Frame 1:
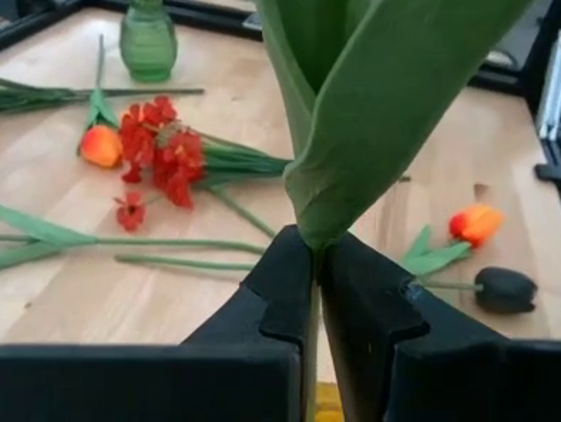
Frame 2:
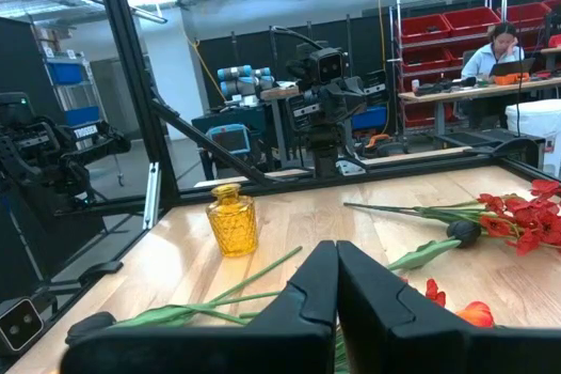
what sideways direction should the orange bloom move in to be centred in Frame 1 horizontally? left
